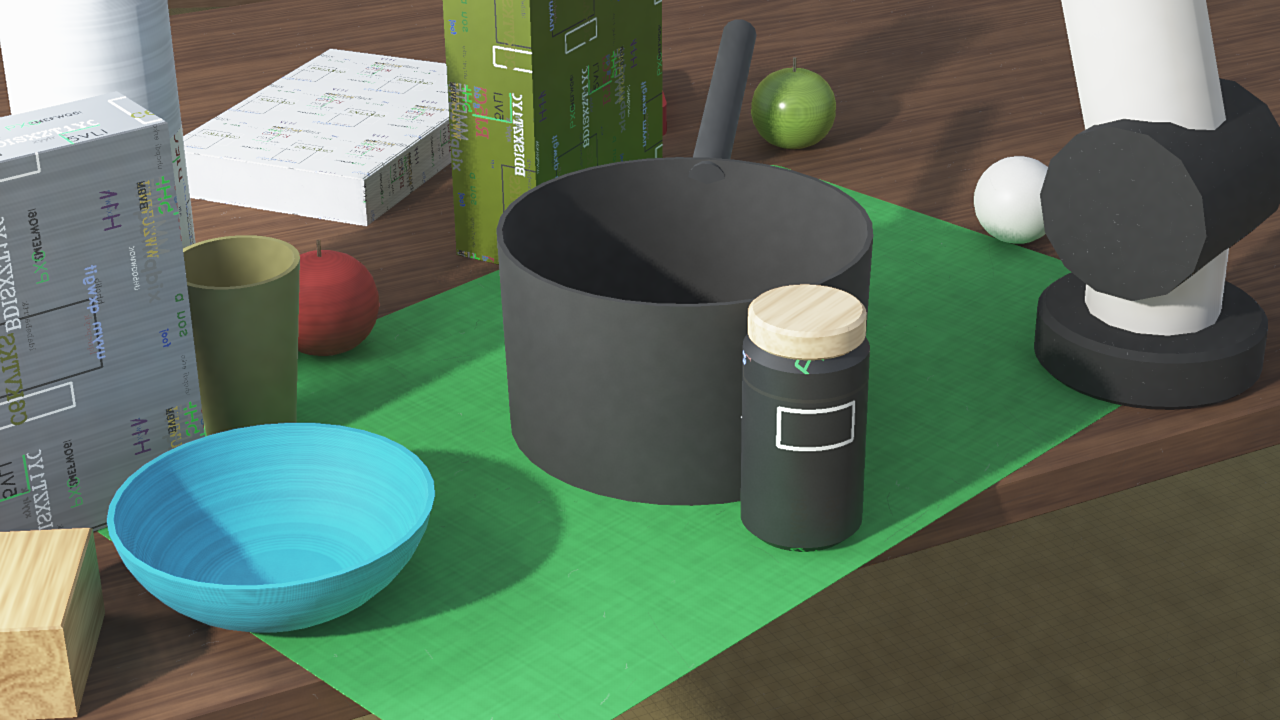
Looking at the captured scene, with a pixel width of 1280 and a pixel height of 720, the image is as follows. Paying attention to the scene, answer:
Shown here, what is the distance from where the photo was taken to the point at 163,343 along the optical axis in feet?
3.42

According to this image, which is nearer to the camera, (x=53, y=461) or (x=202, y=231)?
(x=53, y=461)

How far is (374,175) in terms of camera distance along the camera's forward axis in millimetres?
1405

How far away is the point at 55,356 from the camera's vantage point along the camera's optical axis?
1009 mm

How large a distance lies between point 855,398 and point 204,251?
37.1cm

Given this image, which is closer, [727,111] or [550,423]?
[550,423]

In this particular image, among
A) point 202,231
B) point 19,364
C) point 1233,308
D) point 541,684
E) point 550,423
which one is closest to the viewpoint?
point 541,684

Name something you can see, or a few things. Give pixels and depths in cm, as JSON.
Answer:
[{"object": "book", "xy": [328, 139], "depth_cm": 145.8}, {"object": "bowl", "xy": [272, 523], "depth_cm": 104.6}]

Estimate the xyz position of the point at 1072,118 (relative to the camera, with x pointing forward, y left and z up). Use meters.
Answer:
(1.578, -0.327, 0.183)

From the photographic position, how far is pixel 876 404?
1.17 m

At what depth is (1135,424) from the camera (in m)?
1.15

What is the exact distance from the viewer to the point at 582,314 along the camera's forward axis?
1.04 metres

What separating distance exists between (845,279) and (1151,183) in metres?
0.18

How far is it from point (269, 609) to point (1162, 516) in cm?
153.3

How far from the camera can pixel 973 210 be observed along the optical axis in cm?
142.1

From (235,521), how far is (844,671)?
108.3cm

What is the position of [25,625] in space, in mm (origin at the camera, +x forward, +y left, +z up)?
(899, 264, -114)

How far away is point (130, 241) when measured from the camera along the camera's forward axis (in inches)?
39.81
